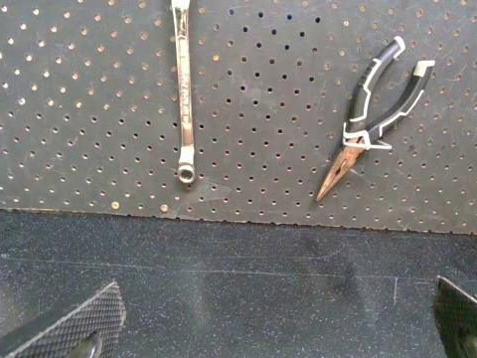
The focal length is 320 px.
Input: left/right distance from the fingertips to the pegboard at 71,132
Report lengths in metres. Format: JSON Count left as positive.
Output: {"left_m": 0.213}
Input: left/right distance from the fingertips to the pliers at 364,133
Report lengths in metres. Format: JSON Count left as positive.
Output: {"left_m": -0.075}
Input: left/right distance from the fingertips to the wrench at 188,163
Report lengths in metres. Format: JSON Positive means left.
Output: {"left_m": 0.096}
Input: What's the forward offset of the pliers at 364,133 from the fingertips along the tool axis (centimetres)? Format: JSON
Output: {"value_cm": 23.3}
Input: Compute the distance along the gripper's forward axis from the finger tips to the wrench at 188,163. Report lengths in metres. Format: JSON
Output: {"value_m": 0.218}
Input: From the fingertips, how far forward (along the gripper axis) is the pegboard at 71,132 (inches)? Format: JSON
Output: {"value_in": 8.7}
